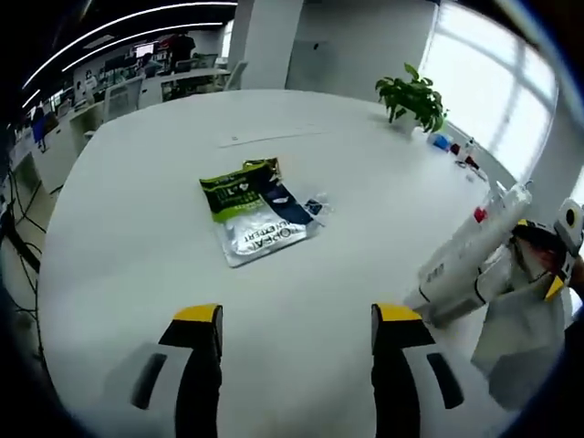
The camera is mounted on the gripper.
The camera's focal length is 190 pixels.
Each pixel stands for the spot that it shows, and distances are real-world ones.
- distance from pixel x=396, y=248 to pixel x=203, y=130: 492 millimeters
- pixel of the green pouch: x=257, y=212
- white table pixel: x=137, y=228
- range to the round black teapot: no round black teapot visible
